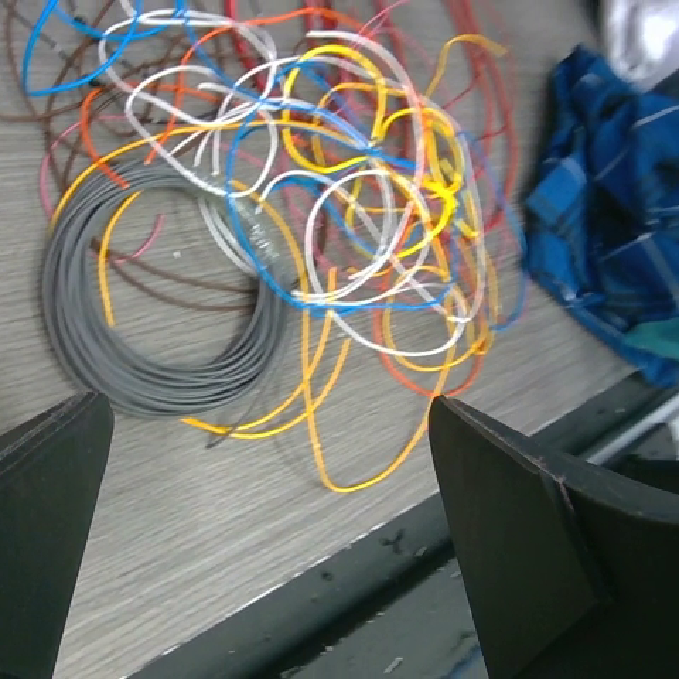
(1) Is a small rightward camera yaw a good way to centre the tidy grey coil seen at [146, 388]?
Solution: No.
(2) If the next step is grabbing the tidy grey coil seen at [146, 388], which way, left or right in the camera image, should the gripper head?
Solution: Left.
